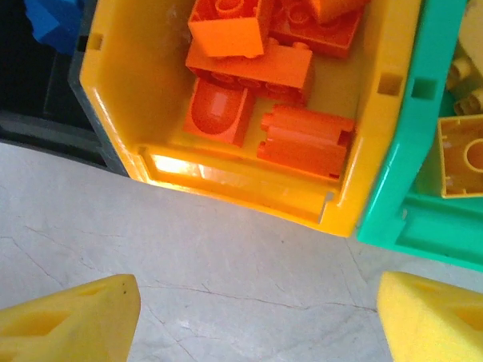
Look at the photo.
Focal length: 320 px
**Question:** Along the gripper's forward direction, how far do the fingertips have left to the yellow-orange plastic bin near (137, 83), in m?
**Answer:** 0.080 meters or so.

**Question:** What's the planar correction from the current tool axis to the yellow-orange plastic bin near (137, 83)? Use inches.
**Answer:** It's 2.2 inches to the left and 1.8 inches up in the gripper's frame.

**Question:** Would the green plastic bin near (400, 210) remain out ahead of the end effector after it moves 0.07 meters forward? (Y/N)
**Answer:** N

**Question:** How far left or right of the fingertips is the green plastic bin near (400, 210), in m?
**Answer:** 0.056 meters to the right.

